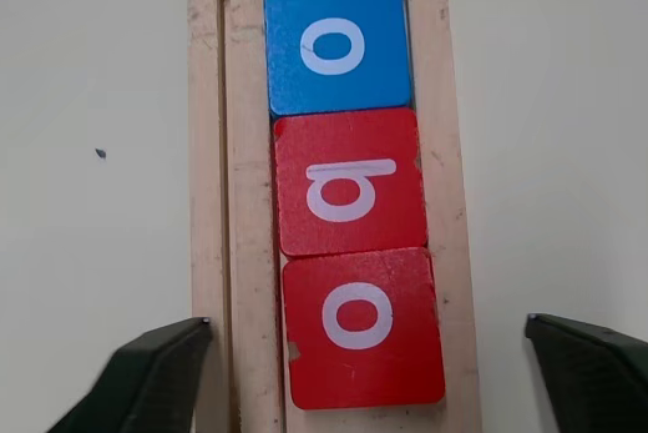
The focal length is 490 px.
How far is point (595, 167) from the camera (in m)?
0.11
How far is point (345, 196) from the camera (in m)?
0.10
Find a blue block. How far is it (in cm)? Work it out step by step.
Position in the image: (353, 68)
Edge pixels: (267, 52), (407, 42)
Size in the image = √((407 - 267)² + (52 - 42)²) = 140 px
Physical size ≈ 2.9 cm
Depth = focal length · physical size / size in the image = 490 · 2.9 / 140 = 10.2 cm
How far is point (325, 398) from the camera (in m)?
0.09
